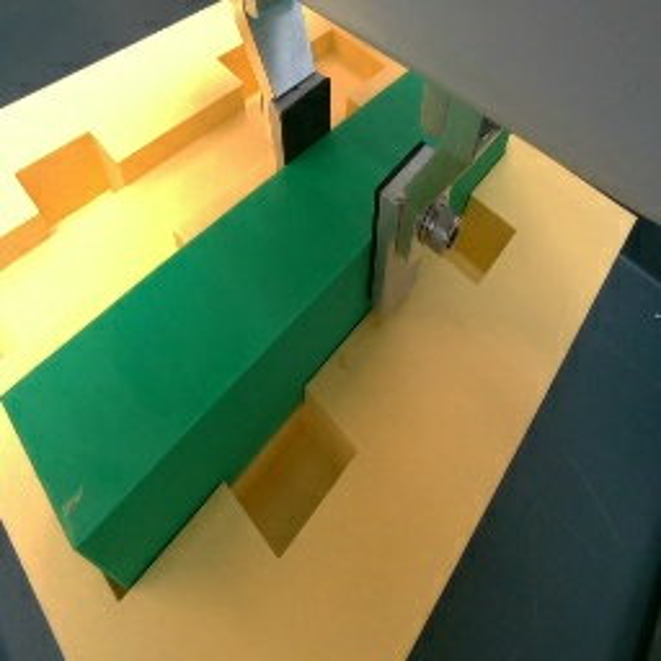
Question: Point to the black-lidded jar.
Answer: There isn't a black-lidded jar in this view.

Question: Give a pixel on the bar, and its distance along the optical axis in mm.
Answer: (220, 355), 100 millimetres

